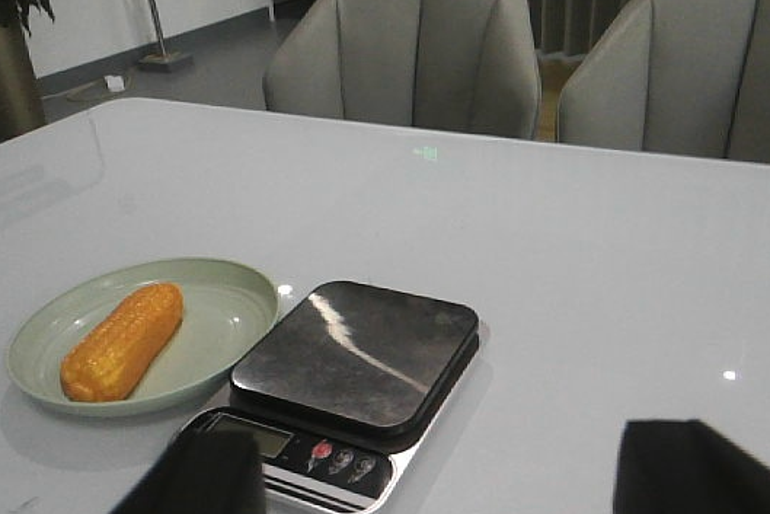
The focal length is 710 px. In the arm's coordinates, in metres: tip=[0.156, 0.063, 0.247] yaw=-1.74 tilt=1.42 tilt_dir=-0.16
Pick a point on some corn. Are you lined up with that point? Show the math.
Corn: at (109, 363)
Spot straight below the gripper: below the picture
Error right in the picture ~ -0.231 m
Error up in the picture ~ 0.313 m
Picture right, in the arm's axes = (cos(yaw), sin(yaw)) = (cos(-1.74), sin(-1.74)) = (-0.168, -0.986)
Picture up, in the arm's axes = (-sin(yaw), cos(yaw)) = (0.986, -0.168)
Move = error right * picture right + error up * picture up = -0.231 * (-0.168, -0.986) + 0.313 * (0.986, -0.168) = (0.347, 0.175) m
New position = tip + move = (0.156, 0.063) + (0.347, 0.175) = (0.503, 0.238) m
Length of the move = sqrt(0.347**2 + 0.175**2) = 0.389 m
Lined up (within 0.02 m)? 0.389 >= 0.02, so no
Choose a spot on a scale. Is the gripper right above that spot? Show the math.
Scale: at (338, 393)
Spot straight below the gripper: below the picture
Error right in the picture ~ -0.072 m
Error up in the picture ~ 0.272 m
Picture right, in the arm's axes = (cos(yaw), sin(yaw)) = (cos(-1.74), sin(-1.74)) = (-0.168, -0.986)
Picture up, in the arm's axes = (-sin(yaw), cos(yaw)) = (0.986, -0.168)
Move = error right * picture right + error up * picture up = -0.072 * (-0.168, -0.986) + 0.272 * (0.986, -0.168) = (0.280, 0.025) m
New position = tip + move = (0.156, 0.063) + (0.280, 0.025) = (0.436, 0.088) m
Length of the move = sqrt(0.280**2 + 0.025**2) = 0.281 m
Lined up (within 0.02 m)? 0.281 >= 0.02, so no
